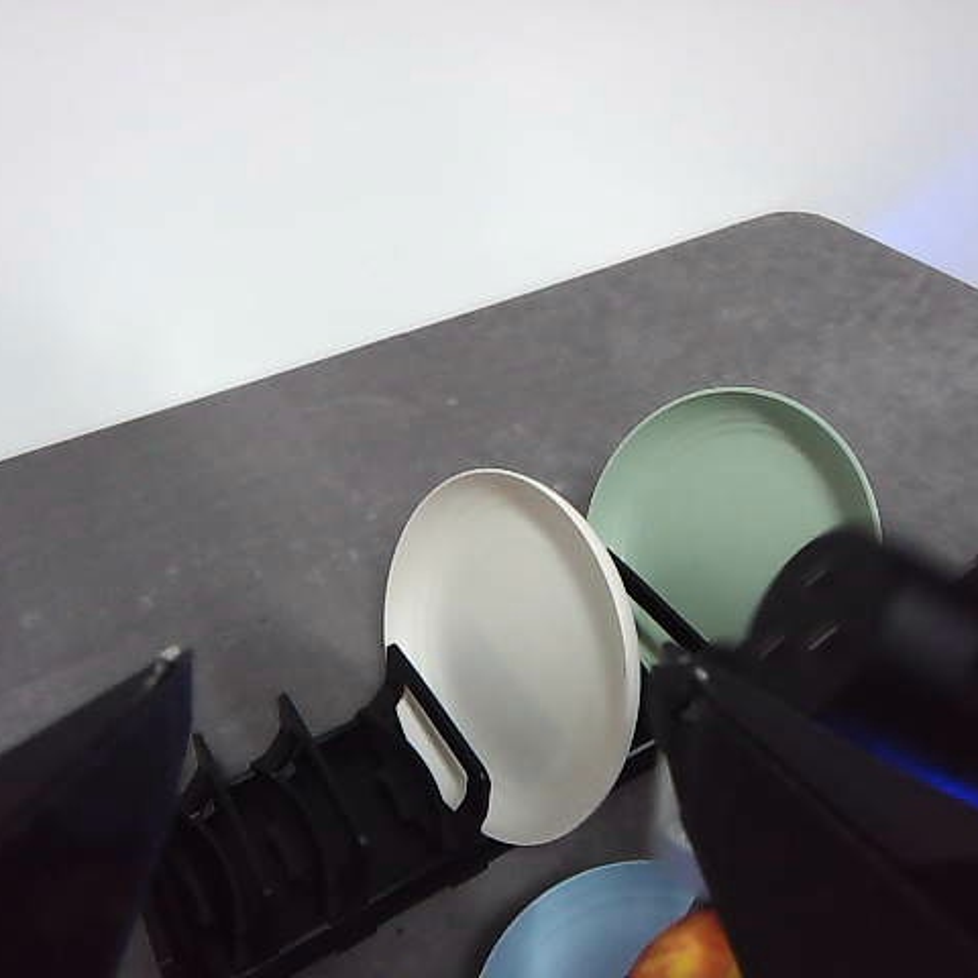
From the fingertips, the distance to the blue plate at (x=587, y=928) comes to 42 centimetres.
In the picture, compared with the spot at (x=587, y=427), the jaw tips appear lower.
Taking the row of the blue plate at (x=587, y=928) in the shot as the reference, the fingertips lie above it.
